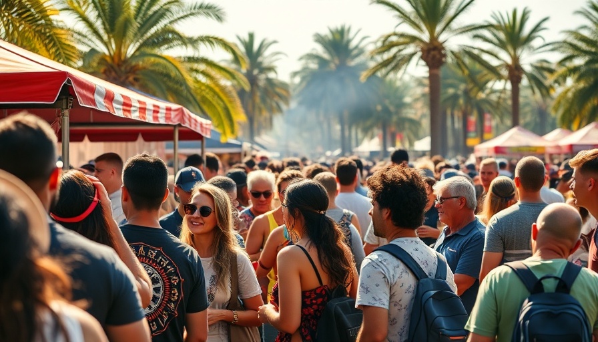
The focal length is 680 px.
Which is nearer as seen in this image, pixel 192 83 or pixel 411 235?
pixel 411 235

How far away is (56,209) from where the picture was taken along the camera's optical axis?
9.39 feet

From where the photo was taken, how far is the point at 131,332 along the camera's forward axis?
2.21 m

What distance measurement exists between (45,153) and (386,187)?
199 cm

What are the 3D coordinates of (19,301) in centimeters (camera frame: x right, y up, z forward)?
(-59, -28, 145)

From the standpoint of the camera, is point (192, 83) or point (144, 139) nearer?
point (144, 139)

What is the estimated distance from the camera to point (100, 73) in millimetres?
19016

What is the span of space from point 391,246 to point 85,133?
9137 millimetres

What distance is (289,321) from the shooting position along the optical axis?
3.71 m

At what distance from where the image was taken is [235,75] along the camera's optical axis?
73.4 feet

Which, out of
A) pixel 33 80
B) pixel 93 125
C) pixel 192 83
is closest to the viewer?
pixel 33 80

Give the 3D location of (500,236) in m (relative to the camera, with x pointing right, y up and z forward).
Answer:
(1.44, -0.47, 4.88)

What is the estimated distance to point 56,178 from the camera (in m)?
2.03

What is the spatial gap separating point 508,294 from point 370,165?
72.6 ft

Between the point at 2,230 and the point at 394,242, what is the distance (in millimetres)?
2370

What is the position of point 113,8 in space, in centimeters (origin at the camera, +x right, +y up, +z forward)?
(-494, 434, 1828)

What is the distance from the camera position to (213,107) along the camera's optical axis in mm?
21641

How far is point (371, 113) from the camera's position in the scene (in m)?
59.7

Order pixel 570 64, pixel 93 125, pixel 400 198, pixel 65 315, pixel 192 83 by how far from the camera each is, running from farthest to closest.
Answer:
pixel 570 64
pixel 192 83
pixel 93 125
pixel 400 198
pixel 65 315

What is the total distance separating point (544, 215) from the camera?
3.15 m

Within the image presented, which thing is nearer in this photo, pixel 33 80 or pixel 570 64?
pixel 33 80

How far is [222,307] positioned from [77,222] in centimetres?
142

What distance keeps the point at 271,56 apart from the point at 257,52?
1.08m
